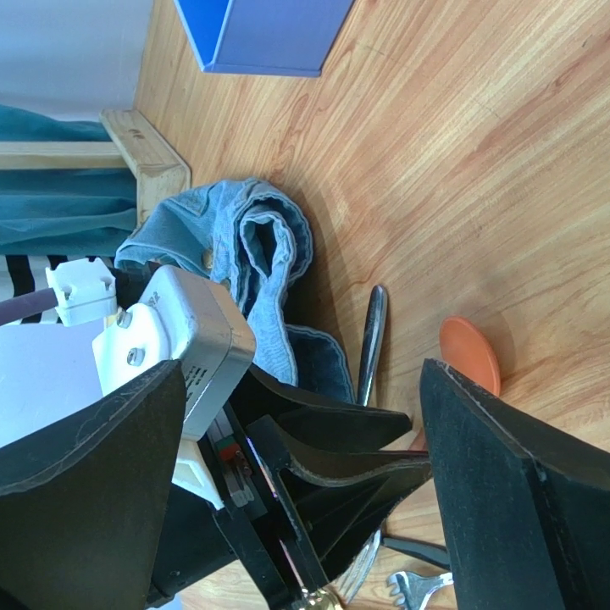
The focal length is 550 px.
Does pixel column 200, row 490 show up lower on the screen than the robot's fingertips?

yes

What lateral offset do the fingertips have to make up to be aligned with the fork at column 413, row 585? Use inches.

2.4 inches to the right

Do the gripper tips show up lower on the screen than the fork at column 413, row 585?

no

